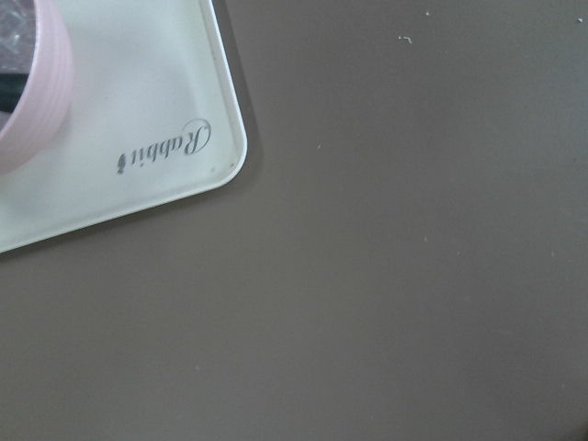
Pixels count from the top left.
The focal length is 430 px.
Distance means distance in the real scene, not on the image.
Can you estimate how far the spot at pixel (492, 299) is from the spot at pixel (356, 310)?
103 mm
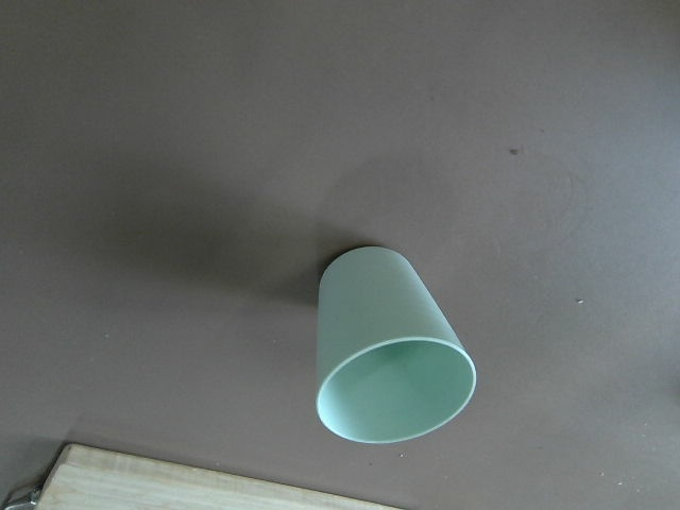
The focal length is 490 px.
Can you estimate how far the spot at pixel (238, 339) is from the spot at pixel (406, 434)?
121 mm
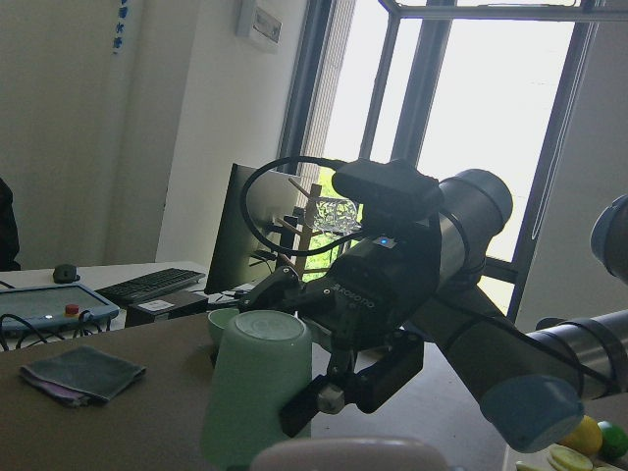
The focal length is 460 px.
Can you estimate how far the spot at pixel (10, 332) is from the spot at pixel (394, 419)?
786 mm
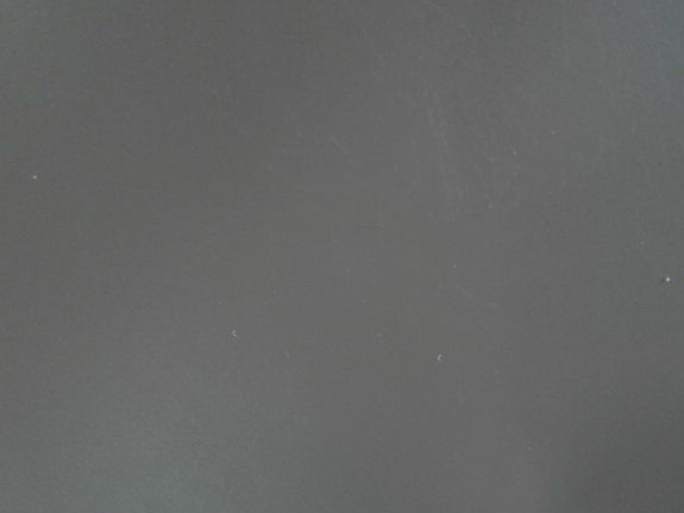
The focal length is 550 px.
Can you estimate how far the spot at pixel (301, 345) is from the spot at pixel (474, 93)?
131 mm
